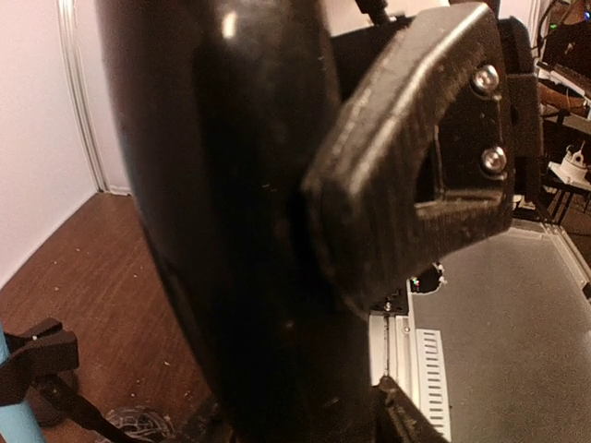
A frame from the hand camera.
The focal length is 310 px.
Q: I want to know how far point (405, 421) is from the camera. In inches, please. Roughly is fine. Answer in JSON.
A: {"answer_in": 3}
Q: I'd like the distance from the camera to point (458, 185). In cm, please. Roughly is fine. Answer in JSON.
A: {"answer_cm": 7}
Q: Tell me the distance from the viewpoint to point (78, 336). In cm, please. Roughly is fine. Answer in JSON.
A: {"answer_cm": 38}
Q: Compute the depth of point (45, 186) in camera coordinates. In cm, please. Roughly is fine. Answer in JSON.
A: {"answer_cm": 57}
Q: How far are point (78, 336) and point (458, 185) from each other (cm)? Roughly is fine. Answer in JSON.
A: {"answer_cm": 53}
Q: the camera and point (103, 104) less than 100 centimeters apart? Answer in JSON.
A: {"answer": true}
